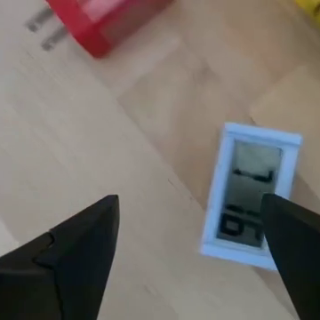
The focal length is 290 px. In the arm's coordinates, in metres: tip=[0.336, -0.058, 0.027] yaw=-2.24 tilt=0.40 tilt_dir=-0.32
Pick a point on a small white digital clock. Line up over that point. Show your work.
Small white digital clock: pixel (248, 200)
Where the gripper would land: (198, 195)
Error right in the picture ≈ 0.023 m
Error up in the picture ≈ -0.001 m
Picture right, in the arm's axes = (cos(yaw), sin(yaw)) = (cos(-2.24), sin(-2.24)) = (-0.620, -0.784)
Picture up, in the arm's axes = (-sin(yaw), cos(yaw)) = (0.784, -0.620)
Move = error right * picture right + error up * picture up = 0.023 * (-0.620, -0.784) + (-0.001) * (0.784, -0.620) = (-0.015, -0.017) m
New position = tip + move = (0.336, -0.058) + (-0.015, -0.017) = (0.321, -0.075) m
Length of the move = sqrt((-0.015)^2 + (-0.017)^2) = 0.023 m
Already lined up (within 0.02 m)? 0.023 >= 0.02, so no
